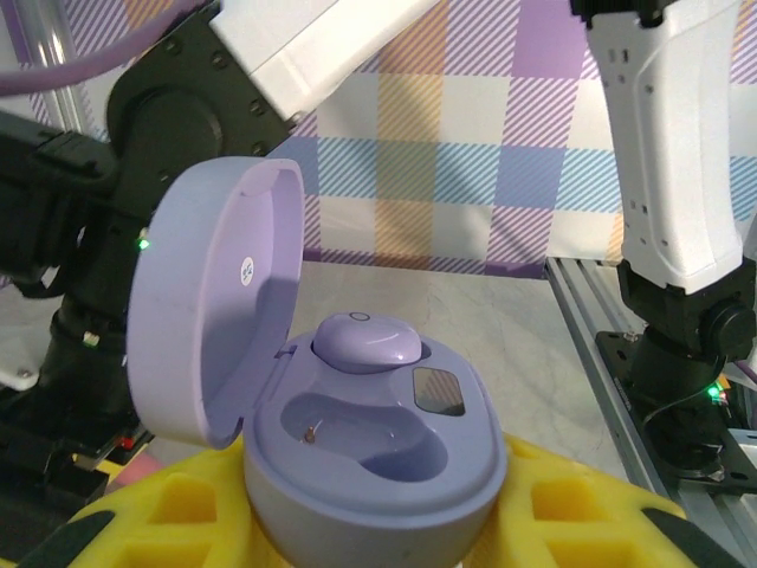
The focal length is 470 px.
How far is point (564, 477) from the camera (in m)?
0.073
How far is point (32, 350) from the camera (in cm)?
25.0
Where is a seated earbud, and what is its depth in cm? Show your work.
Position in the image: (364, 341)
Edges: (312, 343), (421, 343)
Span in the image = 421 − 312 = 109 px
True span ≈ 2.2 cm
Depth = focal length × true span ÷ span in the image = 470 × 2.2 ÷ 109 = 9.5 cm
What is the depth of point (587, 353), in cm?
49.2
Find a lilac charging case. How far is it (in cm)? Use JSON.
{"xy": [355, 473], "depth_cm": 6.7}
